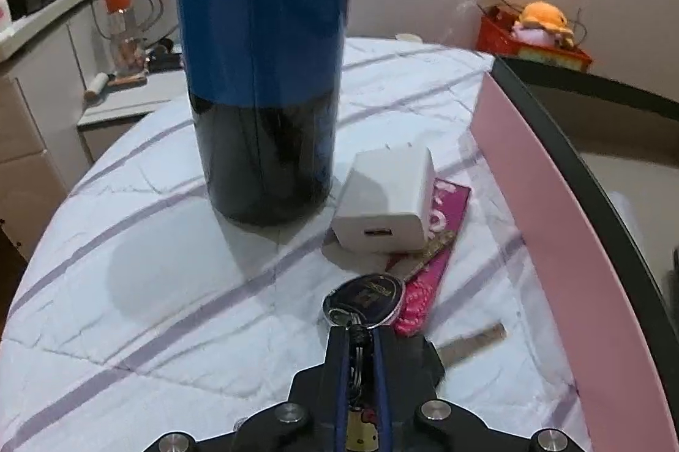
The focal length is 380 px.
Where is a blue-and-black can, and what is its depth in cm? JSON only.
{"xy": [261, 96], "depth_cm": 12.3}
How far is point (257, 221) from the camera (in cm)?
17.2
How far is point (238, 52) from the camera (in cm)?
10.9
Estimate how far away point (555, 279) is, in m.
0.161
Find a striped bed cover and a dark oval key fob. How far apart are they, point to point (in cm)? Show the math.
Striped bed cover: at (151, 304), depth ≈ 14.2 cm
Dark oval key fob: at (365, 299), depth ≈ 14.3 cm
Difference across the image ≈ 9.1 cm
Depth difference = 14.3 - 14.2 = 0.1 cm
Straight-line distance = √(difference across the image² + depth difference²) = √(9.1² + 0.1²) = 9.1 cm
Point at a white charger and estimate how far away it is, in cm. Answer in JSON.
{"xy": [387, 203], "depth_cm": 16.0}
